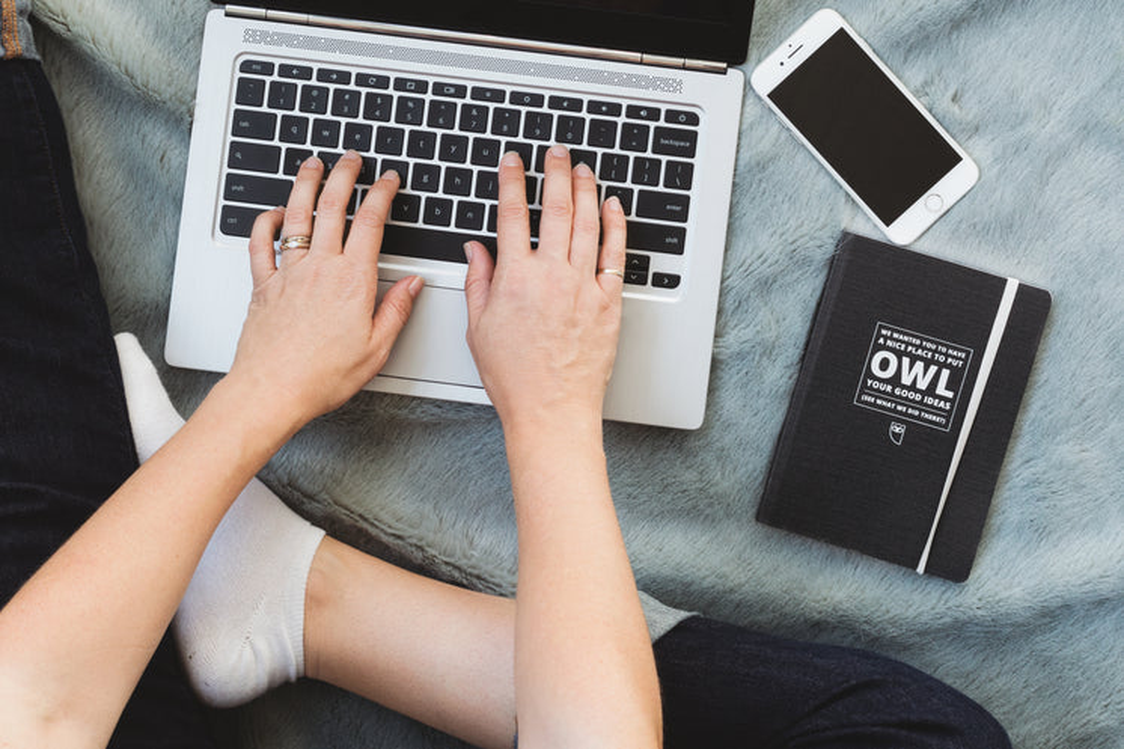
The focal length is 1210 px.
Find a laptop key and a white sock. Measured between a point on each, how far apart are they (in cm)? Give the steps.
Laptop key: at (256, 189), depth ≈ 71.5 cm
White sock: at (231, 568), depth ≈ 74.6 cm
Difference in the image plane ≈ 23.0 cm
Depth difference = 74.6 − 71.5 = 3.1 cm
Distance = √(difference in the image plane² + depth difference²) = √(23.0² + 3.1²) = 23.2 cm
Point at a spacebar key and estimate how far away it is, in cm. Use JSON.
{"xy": [430, 243], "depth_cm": 71.2}
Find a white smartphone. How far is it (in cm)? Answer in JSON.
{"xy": [865, 127], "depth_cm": 73.8}
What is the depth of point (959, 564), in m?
0.746
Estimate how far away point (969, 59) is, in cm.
74.4
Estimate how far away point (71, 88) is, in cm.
74.8
